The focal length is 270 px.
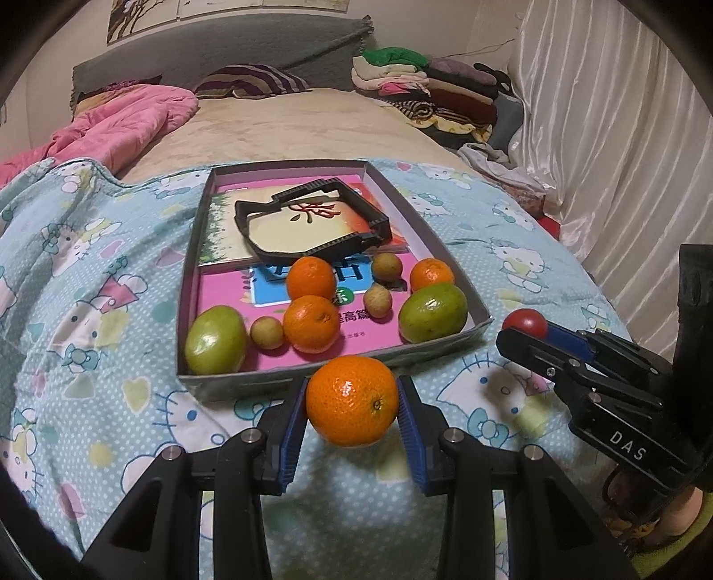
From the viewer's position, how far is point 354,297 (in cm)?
22.9

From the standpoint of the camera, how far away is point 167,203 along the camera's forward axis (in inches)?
11.18

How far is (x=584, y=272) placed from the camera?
354 mm

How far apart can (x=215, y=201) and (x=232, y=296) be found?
0.498 ft

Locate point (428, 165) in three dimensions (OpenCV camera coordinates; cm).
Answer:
(14.3, -28.1, 46.0)

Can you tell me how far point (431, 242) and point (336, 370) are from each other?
8.11 inches

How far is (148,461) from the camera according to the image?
11.4cm

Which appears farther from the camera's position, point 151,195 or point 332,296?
point 151,195

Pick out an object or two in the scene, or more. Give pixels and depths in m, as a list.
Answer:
- orange (352,400): 0.097 m
- tray (479,324): 0.191 m

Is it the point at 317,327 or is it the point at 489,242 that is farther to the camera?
the point at 489,242

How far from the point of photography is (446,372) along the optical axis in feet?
0.656

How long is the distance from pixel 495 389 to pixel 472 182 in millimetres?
444

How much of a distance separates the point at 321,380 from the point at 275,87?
4.835 feet

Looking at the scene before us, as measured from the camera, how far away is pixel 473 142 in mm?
1350

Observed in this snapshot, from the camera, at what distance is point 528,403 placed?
0.185m

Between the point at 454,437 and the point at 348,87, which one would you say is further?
the point at 348,87

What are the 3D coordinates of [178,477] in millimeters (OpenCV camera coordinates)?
(-50, 47, 55)

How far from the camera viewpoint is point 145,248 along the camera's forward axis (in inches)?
8.21
